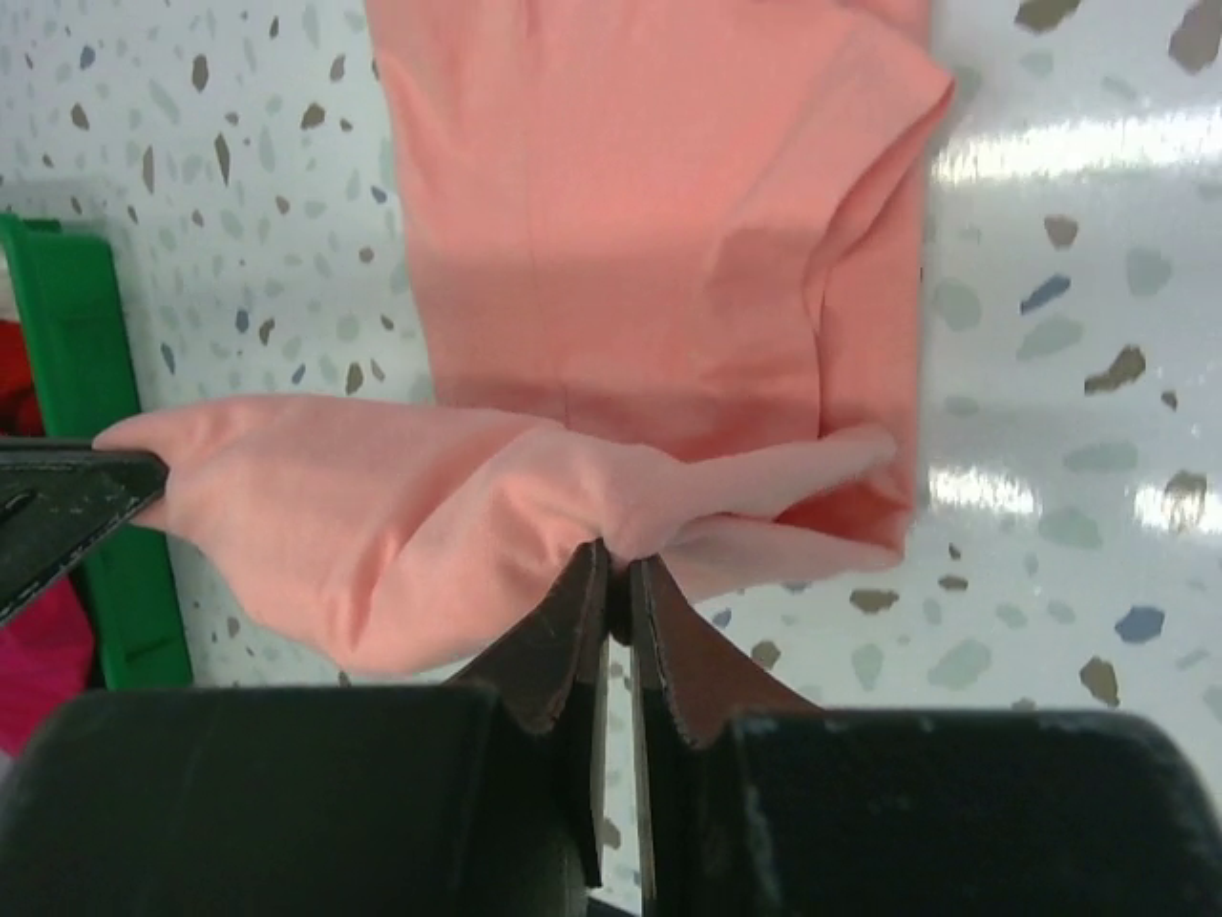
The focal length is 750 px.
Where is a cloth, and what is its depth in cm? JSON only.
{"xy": [392, 535], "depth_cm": 18.9}
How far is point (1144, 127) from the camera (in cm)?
22.0
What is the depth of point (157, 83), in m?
0.427
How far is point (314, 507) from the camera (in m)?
0.202
